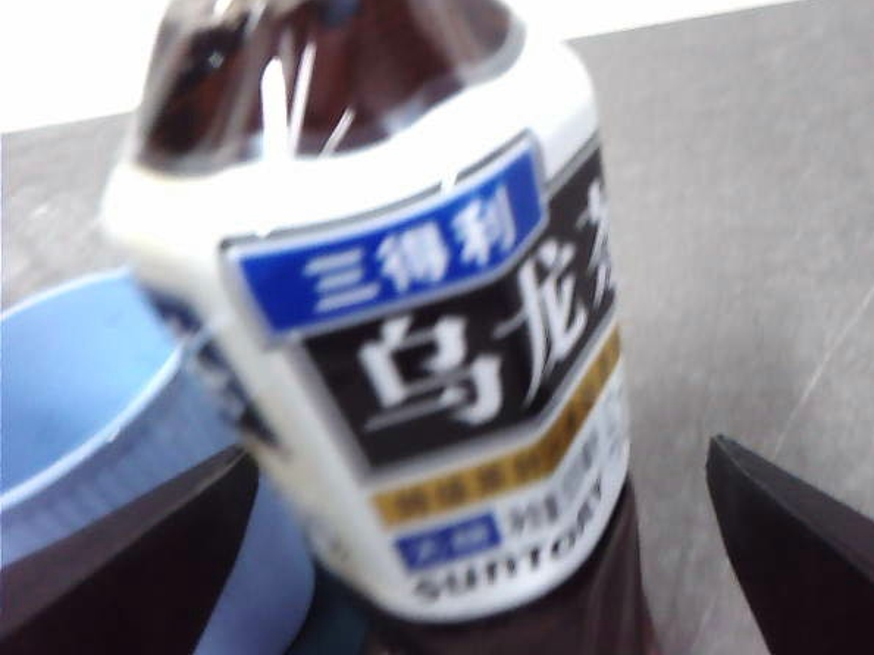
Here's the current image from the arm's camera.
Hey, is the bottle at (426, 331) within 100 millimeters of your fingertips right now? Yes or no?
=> yes
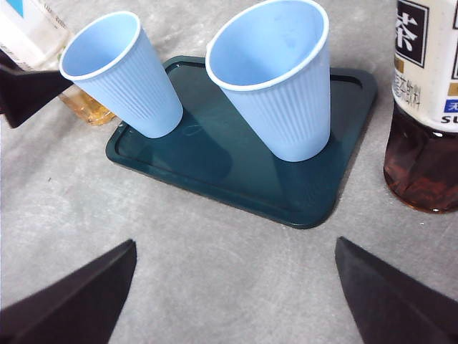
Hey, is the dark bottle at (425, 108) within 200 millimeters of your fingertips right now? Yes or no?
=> yes
